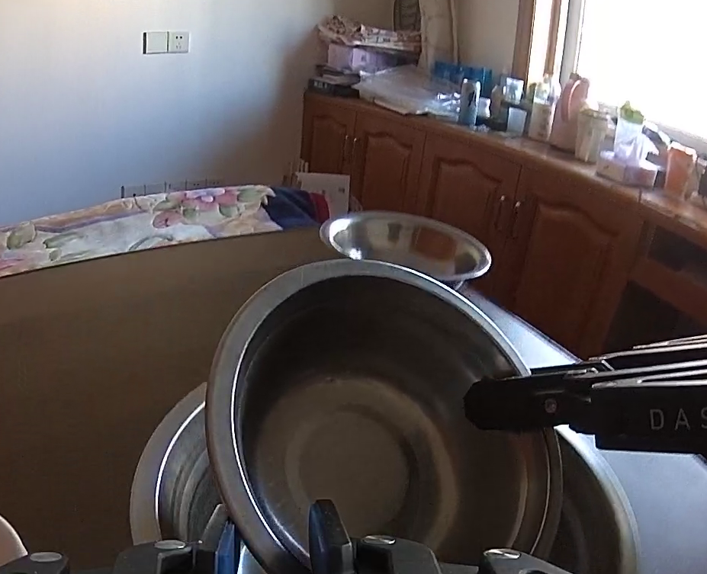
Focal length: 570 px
Question: Please report the distance between the lens and point 564,288.
Answer: Approx. 1.33 m.

Question: I'd like the distance from the camera to point 515,13.
Answer: Approx. 1.73 m.

Question: Taking depth into account, what's the distance between point 515,13 and point 103,139?
Answer: Approx. 1.48 m.

Question: Find which of point 650,252 and point 103,139 lies farther from the camera.
Answer: Point 103,139.

